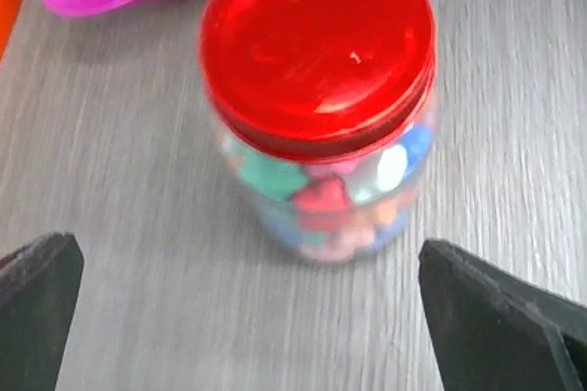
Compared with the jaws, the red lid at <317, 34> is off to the right.
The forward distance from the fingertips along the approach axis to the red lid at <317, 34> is 4.5 centimetres.
